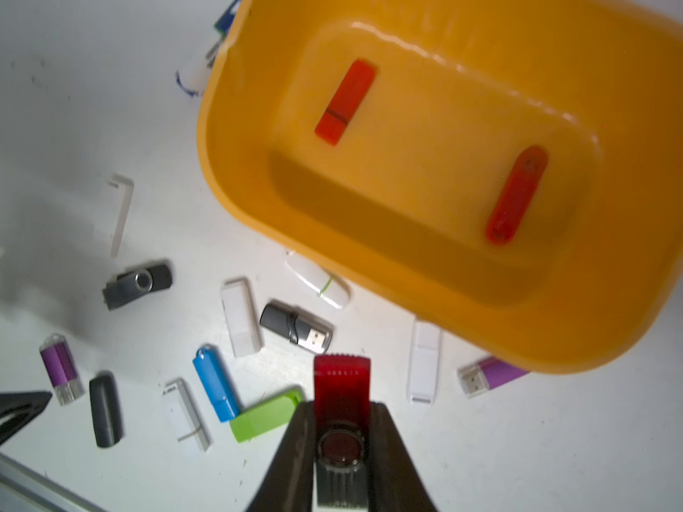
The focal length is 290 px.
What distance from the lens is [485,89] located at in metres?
0.197

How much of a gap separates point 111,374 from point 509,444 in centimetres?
30.7

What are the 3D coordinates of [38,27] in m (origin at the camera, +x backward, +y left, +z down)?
(-0.215, 0.237, -0.167)

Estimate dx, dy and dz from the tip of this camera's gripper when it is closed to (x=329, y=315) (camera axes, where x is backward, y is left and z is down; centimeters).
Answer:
(-11.7, 0.6, -0.9)

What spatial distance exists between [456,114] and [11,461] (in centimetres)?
43.6

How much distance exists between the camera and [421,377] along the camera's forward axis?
20.4 centimetres

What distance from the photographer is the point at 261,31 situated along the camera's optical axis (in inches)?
6.55

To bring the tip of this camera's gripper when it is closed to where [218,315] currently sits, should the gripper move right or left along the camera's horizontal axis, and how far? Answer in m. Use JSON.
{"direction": "left", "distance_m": 0.092}

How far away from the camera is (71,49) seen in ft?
0.703

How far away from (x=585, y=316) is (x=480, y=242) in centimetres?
6.7

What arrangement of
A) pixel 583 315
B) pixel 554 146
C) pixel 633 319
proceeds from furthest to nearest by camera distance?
1. pixel 554 146
2. pixel 583 315
3. pixel 633 319

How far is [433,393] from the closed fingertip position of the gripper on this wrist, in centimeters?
13.4

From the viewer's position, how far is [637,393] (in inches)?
7.96

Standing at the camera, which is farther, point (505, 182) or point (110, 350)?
point (110, 350)

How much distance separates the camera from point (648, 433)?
0.203m

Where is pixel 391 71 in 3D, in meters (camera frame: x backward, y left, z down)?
(-0.200, -0.034, -0.119)

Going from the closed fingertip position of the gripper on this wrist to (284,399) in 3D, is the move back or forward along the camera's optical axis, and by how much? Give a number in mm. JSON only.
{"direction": "forward", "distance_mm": 114}

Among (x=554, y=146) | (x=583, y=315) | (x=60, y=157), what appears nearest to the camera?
(x=583, y=315)

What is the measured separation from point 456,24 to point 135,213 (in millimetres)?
254

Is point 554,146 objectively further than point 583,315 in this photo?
Yes

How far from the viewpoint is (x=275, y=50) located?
0.185 meters

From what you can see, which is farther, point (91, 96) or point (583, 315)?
point (91, 96)

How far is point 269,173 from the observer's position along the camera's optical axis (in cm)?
20.7

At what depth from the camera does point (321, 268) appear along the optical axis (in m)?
0.207

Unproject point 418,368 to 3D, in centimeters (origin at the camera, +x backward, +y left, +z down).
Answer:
(-20.3, -5.4, 7.4)

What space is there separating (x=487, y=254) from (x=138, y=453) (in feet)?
0.998

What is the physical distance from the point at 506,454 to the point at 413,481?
20.6 centimetres
